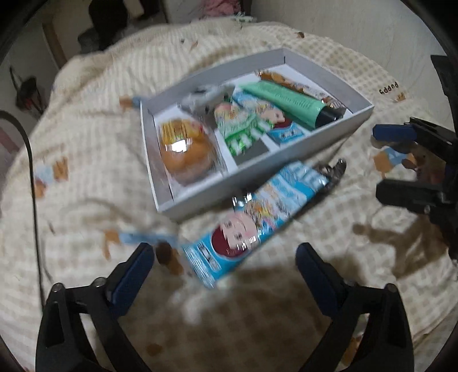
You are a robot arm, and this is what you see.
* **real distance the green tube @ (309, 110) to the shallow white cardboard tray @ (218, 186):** 0.13 m
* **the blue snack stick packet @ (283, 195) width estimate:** 0.04 m
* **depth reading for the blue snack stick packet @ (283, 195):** 0.14 m
